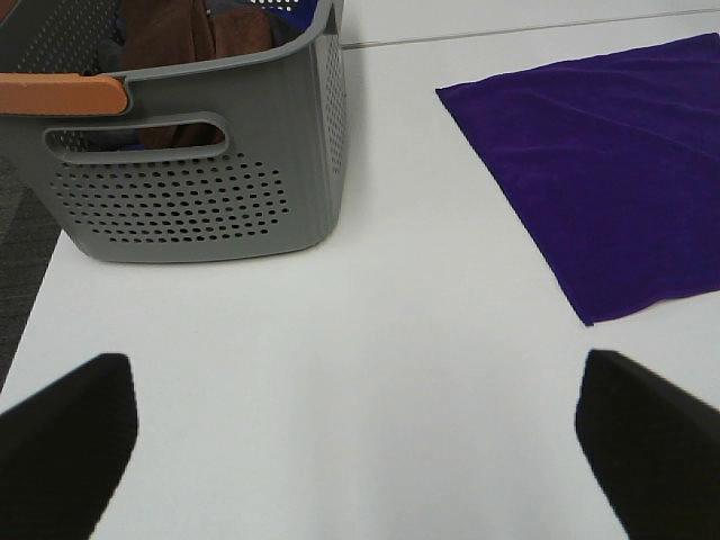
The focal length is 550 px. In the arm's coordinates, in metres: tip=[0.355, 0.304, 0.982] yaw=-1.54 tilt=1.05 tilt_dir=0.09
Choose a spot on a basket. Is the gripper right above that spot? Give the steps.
Basket: at (192, 169)
Spot straight below the gripper: below the image
Error right in the image ≈ -0.127 m
Error up in the image ≈ 0.239 m
Image right, in the arm's axes = (cos(yaw), sin(yaw)) = (cos(-1.54), sin(-1.54)) = (0.031, -1.000)
Image up, in the arm's axes = (-sin(yaw), cos(yaw)) = (1.000, 0.031)
Move = error right × image right + error up × image up = -0.127 × (0.031, -1.000) + 0.239 × (1.000, 0.031) = (0.235, 0.134) m
Target = tip + move = (0.355, 0.304) + (0.235, 0.134) = (0.590, 0.438) m
Length of the move = √(0.235² + 0.134²) = 0.271 m
Lined up (within 0.02 m)? 0.271 ≥ 0.02, so no
